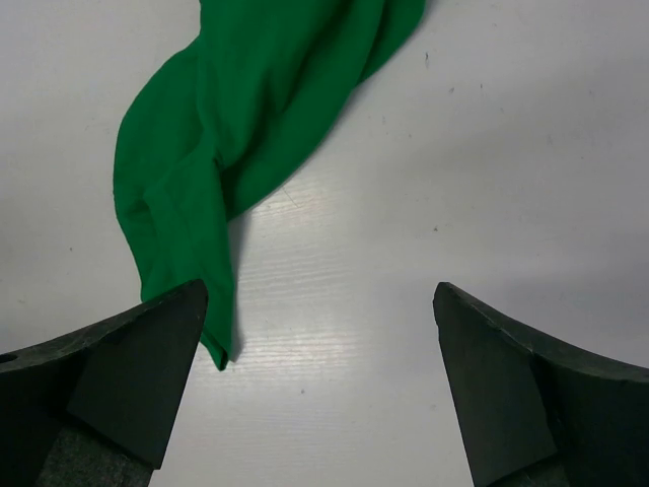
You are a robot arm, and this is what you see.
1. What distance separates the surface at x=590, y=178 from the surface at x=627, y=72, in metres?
0.071 metres
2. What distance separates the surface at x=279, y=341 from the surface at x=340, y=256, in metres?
0.084 metres
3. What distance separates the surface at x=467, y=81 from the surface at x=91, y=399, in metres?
0.285 metres
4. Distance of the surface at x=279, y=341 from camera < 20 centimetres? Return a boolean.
False
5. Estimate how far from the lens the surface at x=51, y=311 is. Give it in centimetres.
36.2 centimetres
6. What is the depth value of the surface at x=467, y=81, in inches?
11.0 inches
